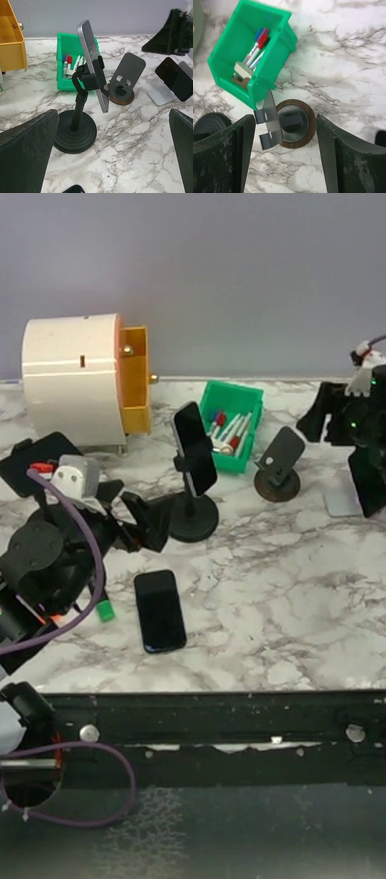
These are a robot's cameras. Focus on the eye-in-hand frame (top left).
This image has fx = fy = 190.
Prompt: Do you need to move left to be aligned with the black stand @ 76,133? Yes or no?
Response: yes

Prompt: In this wrist-cam shot, is the phone @ 91,53 on the left or the right side of the fingers?
Response: left

Prompt: Tell me how much farther the gripper must advance to line up with the black stand @ 76,133. Answer in inches. Round it.
Response: about 5 in

